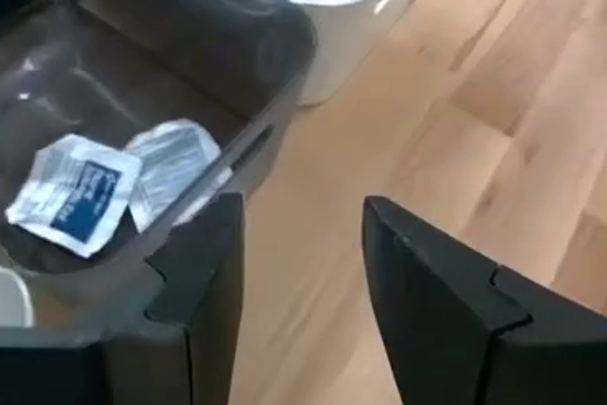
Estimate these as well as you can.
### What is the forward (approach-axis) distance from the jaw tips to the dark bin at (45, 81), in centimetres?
18.5 centimetres along the approach axis.

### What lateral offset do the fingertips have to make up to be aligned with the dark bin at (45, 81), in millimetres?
Should be 129 millimetres to the left.

